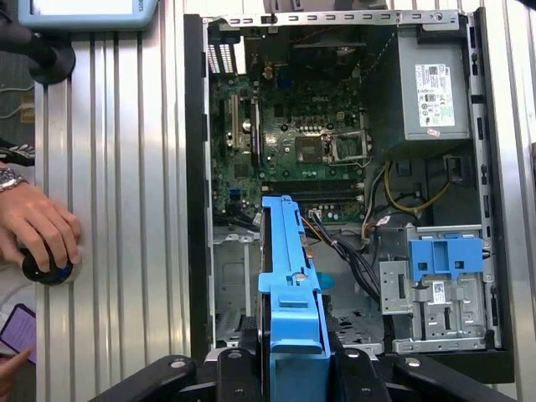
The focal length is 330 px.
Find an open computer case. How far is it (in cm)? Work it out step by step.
Pixel: (194, 252)
Opposite edges: (188, 204), (499, 194)
Span in the image = √((499 - 188)² + (204 - 194)²) = 311 px
True span ≈ 35.4 cm
Depth = focal length · true span / span in the image = 330 · 35.4 / 311 = 37.6 cm
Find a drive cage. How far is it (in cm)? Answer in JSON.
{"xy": [435, 293], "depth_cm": 37.7}
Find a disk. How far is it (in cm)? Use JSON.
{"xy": [289, 277], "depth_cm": 14.8}
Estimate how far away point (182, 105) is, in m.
0.56
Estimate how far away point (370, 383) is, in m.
0.10
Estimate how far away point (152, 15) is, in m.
0.54
